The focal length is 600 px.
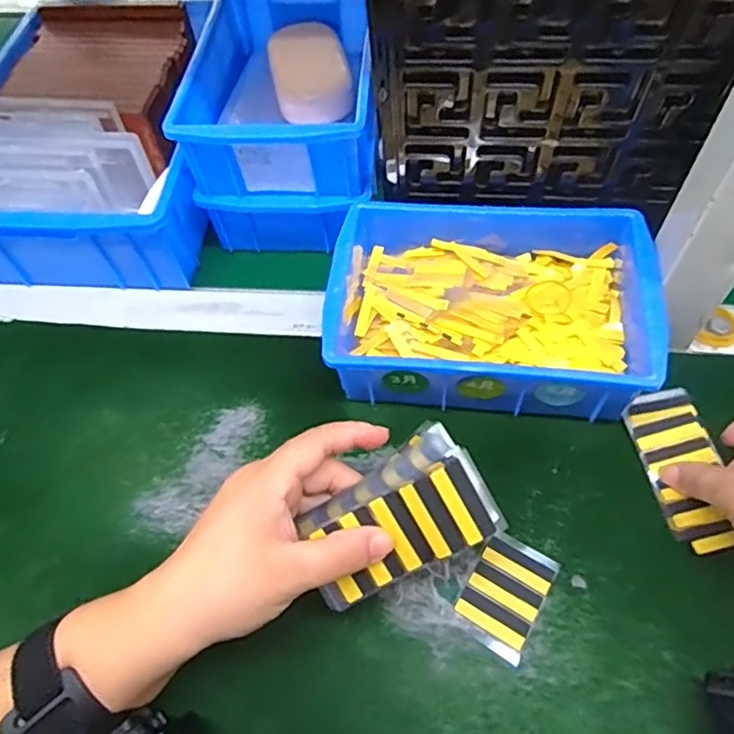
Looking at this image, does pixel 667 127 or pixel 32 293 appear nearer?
pixel 667 127

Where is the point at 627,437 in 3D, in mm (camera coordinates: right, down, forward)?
(165, 44, 376)

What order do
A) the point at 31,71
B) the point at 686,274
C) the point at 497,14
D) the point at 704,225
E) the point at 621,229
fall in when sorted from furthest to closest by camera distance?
the point at 31,71 → the point at 621,229 → the point at 686,274 → the point at 704,225 → the point at 497,14

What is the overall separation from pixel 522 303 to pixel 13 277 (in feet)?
1.351

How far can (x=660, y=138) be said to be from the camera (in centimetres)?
35.2

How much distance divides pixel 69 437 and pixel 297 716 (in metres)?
0.235

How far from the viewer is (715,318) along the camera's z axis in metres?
0.415

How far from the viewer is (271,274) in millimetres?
539

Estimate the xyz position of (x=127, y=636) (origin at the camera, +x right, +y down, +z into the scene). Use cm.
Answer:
(-10.5, 11.8, 26.1)

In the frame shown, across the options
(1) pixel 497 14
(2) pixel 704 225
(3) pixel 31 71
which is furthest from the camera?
(3) pixel 31 71

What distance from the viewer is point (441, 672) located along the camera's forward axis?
12.46 inches

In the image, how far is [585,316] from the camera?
38.7 cm

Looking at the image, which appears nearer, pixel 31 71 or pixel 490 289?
pixel 490 289

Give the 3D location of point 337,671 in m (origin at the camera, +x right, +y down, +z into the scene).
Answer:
(-0.016, 0.163, 0.319)

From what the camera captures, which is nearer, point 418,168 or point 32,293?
point 418,168

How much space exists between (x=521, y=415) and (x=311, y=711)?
213 millimetres

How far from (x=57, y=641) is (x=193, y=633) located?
0.062 m

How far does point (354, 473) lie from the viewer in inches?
12.68

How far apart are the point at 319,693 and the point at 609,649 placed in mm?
156

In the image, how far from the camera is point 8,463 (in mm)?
400

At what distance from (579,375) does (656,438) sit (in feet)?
0.256

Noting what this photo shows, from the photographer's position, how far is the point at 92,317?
1.504 ft

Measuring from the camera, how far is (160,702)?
0.983 ft
